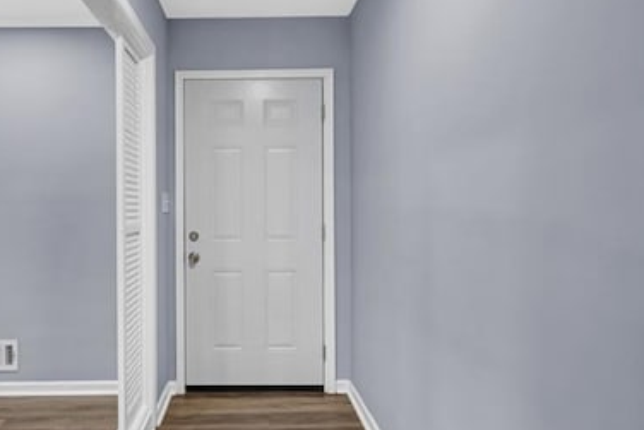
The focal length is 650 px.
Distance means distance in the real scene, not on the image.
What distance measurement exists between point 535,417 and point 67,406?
3168 mm

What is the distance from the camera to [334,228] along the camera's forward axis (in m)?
4.27

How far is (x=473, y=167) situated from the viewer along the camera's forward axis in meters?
1.95

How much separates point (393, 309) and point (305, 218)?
137 cm

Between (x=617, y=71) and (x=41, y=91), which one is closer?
(x=617, y=71)

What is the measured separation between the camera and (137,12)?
301 centimetres

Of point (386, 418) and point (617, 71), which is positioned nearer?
point (617, 71)

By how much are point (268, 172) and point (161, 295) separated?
42.7 inches

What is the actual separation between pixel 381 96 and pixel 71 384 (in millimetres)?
2710

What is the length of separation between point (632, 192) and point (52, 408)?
3644 mm

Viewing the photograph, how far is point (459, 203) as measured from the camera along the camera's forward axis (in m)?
2.08

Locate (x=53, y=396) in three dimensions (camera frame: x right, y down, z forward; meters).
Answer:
(-1.75, 1.18, 4.06)

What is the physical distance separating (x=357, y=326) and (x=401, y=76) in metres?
1.84

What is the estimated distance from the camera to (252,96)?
13.9 feet

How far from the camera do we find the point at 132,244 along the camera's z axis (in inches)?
120

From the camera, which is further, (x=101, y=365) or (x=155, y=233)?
(x=101, y=365)

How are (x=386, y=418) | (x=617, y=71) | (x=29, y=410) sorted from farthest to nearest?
(x=29, y=410), (x=386, y=418), (x=617, y=71)

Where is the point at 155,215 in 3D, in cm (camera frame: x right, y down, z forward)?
(-91, 0, 344)

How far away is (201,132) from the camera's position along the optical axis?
4189 millimetres

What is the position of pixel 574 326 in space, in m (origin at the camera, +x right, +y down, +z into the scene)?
(0.50, 0.22, 1.37)

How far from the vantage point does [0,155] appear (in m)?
4.03

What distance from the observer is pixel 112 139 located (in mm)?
4132

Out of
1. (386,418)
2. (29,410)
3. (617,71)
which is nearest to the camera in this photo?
(617,71)
